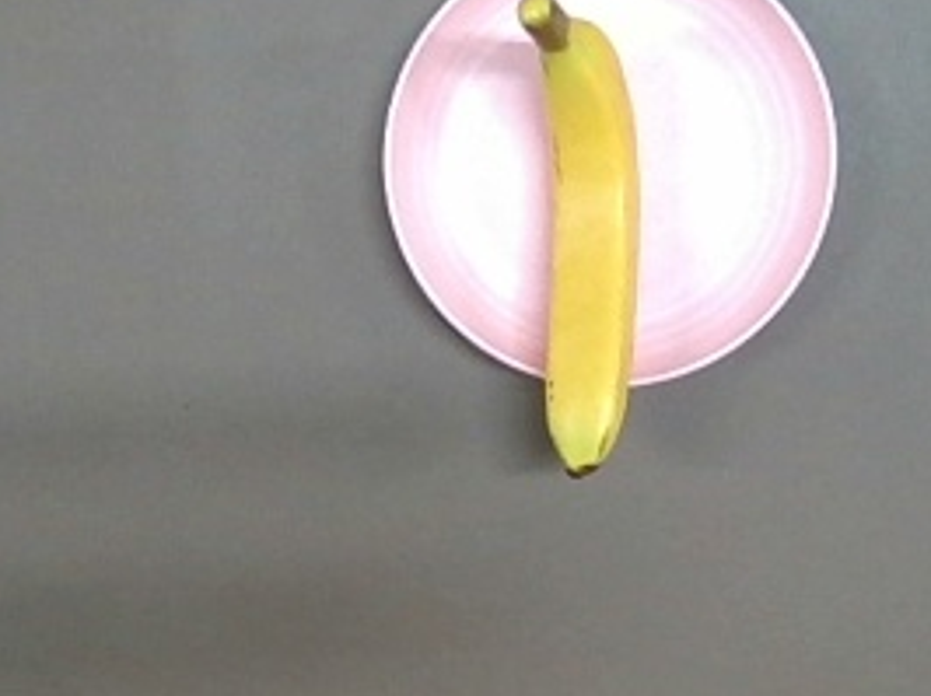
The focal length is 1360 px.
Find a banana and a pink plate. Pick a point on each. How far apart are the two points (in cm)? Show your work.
Banana: at (589, 106), depth ≈ 54.6 cm
Pink plate: at (722, 71), depth ≈ 59.3 cm
Offset in the image plane ≈ 6.7 cm
Depth offset = 59.3 − 54.6 = 4.7 cm
Straight-line distance = √(offset in the image plane² + depth offset²) = √(6.7² + 4.7²) = 8.2 cm
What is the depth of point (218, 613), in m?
0.64
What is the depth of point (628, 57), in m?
0.59
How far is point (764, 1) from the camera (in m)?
0.58
